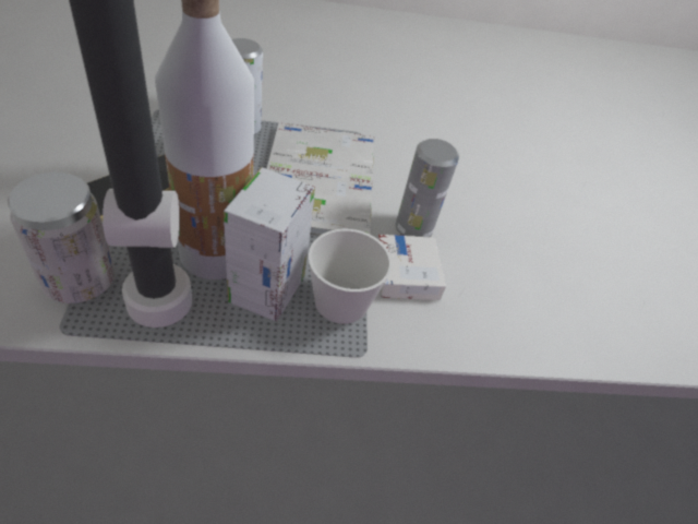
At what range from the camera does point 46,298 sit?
0.587 metres

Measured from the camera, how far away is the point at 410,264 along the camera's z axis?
0.658 metres

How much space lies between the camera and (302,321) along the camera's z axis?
0.611m

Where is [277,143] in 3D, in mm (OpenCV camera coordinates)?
(-107, -177, 804)

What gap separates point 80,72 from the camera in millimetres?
885

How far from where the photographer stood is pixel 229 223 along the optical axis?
1.705 ft

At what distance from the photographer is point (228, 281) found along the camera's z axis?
0.586 meters

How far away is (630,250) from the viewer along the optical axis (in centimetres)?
77.5

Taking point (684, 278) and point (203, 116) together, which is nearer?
point (203, 116)

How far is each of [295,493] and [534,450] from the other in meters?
0.573

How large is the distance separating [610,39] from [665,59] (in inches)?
5.17

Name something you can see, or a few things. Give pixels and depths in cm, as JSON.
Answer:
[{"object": "can", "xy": [426, 187], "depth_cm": 65.4}, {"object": "box", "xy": [412, 269], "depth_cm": 65.4}, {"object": "book", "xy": [331, 174], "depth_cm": 77.3}, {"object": "bottle", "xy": [205, 132], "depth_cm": 48.4}]

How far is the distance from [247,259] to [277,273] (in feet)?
0.114

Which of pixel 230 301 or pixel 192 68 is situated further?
pixel 230 301

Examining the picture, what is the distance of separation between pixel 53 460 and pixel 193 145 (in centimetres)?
92.9

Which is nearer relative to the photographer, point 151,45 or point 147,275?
point 147,275

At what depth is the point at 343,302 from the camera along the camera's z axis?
0.574 m

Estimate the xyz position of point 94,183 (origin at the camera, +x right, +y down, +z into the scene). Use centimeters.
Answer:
(-33.2, -10.2, 70.2)
